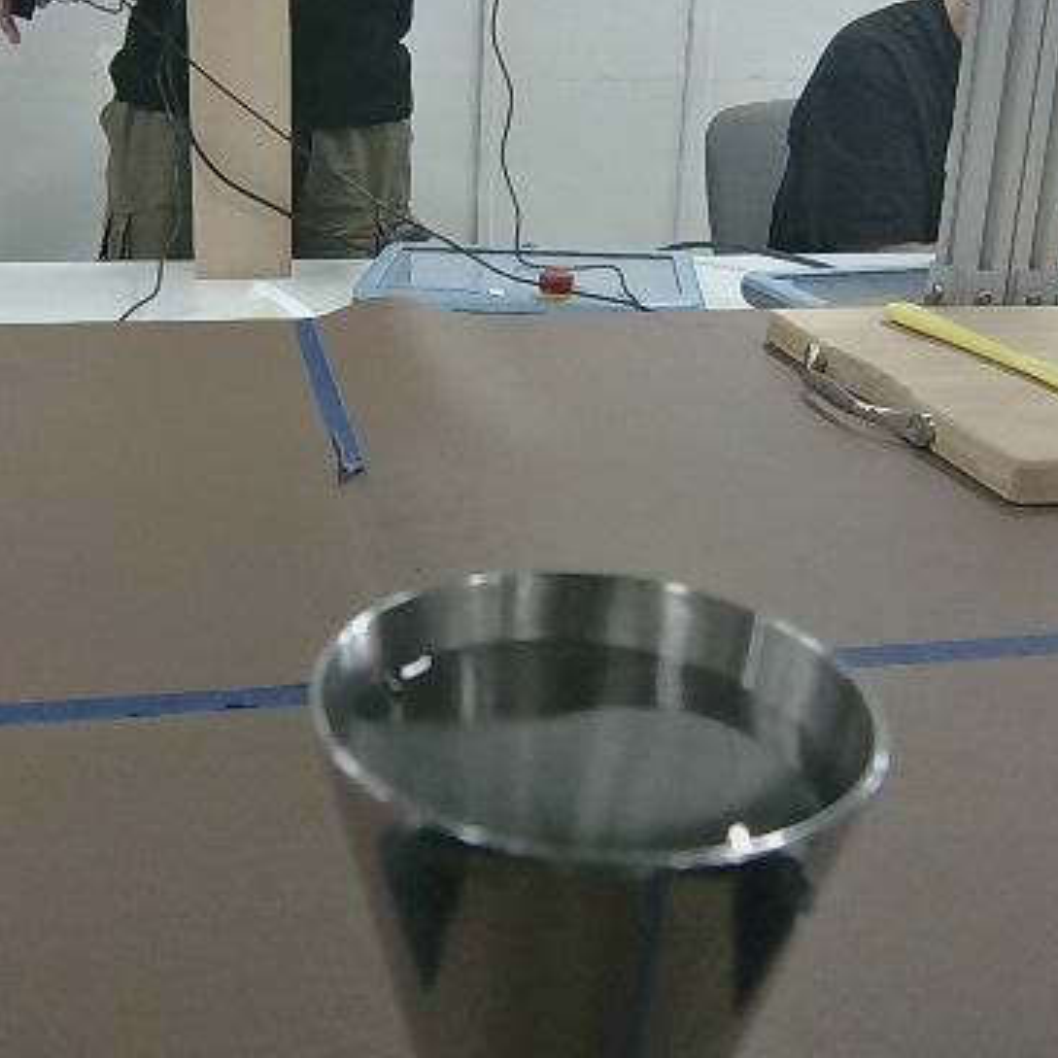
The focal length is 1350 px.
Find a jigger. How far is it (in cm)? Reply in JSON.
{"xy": [604, 779], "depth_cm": 14.9}
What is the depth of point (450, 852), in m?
0.122
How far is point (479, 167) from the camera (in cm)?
268.6
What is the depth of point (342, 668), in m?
0.146
